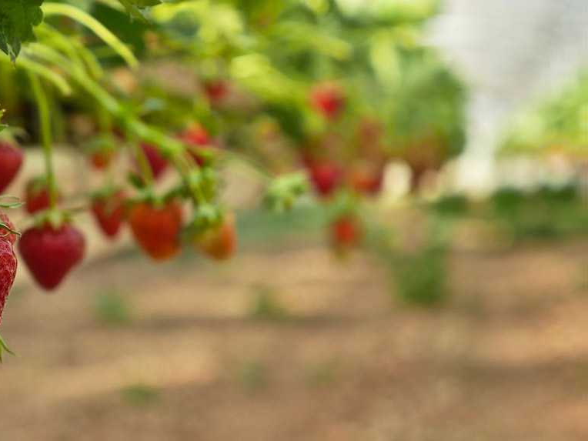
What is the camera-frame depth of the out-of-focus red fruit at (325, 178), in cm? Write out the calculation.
Edges: (324, 159), (324, 197)
Physical span across the view ≈ 3.5 cm
Span in the image = 197 - 159 = 38 px
Focal length ≈ 2250 px
Distance from the camera = focal length × physical span / span in the image = 2250 × 3.5 / 38 = 207.2 cm
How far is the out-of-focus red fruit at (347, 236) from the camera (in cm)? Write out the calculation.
Edges: (344, 214), (344, 253)
Physical span across the view ≈ 4.2 cm
Span in the image = 253 - 214 = 39 px
Distance from the camera = focal length × physical span / span in the image = 2250 × 4.2 / 39 = 242.3 cm
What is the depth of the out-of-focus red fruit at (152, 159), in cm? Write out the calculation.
Edges: (143, 143), (158, 178)
Physical span across the view ≈ 2.3 cm
Span in the image = √((158 - 143)² + (178 - 143)²) = 38 px
Distance from the camera = focal length × physical span / span in the image = 2250 × 2.3 / 38 = 136.2 cm
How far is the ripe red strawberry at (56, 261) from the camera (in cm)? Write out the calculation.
Edges: (48, 223), (48, 291)
Physical span across the view ≈ 2.7 cm
Span in the image = 291 - 223 = 68 px
Distance from the camera = focal length × physical span / span in the image = 2250 × 2.7 / 68 = 89.3 cm
